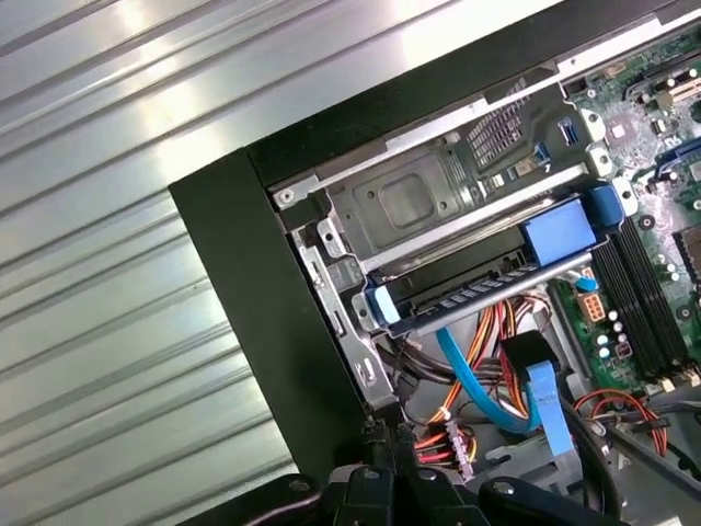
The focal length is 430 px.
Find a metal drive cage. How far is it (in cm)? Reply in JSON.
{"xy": [417, 203], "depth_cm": 34.1}
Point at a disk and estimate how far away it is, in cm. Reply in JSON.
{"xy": [482, 288], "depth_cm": 19.5}
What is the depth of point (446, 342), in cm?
23.7
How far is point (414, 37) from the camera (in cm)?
34.0
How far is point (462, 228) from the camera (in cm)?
19.2
